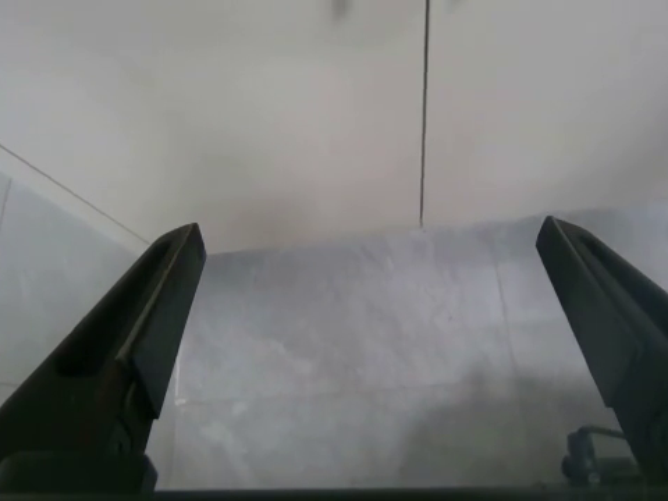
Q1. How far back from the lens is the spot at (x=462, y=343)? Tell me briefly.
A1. The camera sees the spot at (x=462, y=343) at a depth of 29.3 inches.

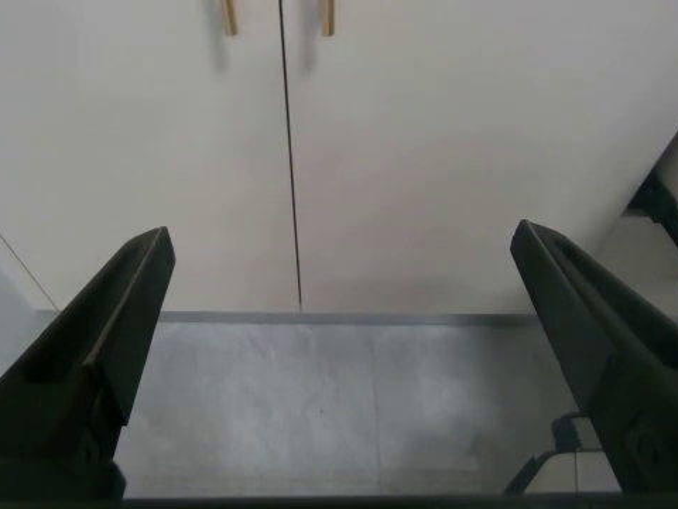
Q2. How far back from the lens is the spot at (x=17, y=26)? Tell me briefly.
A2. The camera sees the spot at (x=17, y=26) at a depth of 15.4 inches.

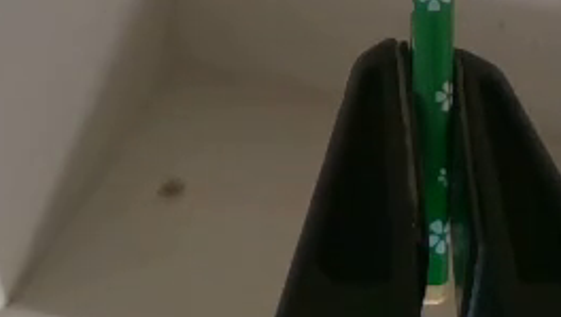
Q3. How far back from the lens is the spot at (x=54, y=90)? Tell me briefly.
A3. The camera sees the spot at (x=54, y=90) at a depth of 8.1 inches.

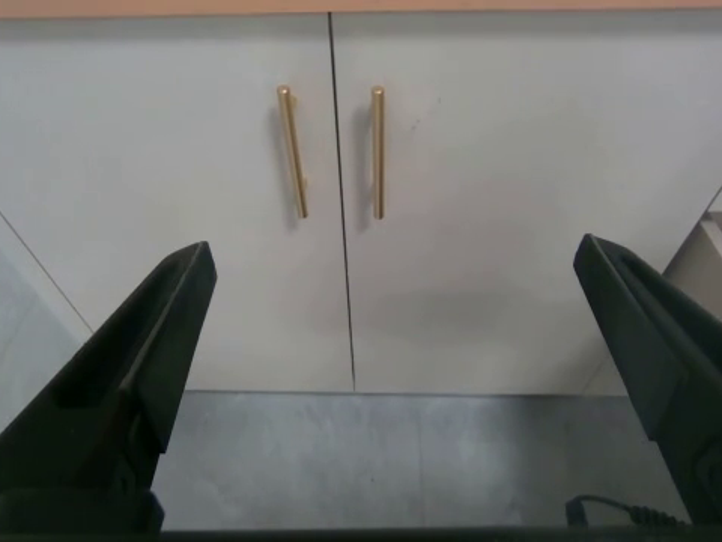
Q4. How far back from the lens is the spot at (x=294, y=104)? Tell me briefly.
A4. The camera sees the spot at (x=294, y=104) at a depth of 17.7 inches.

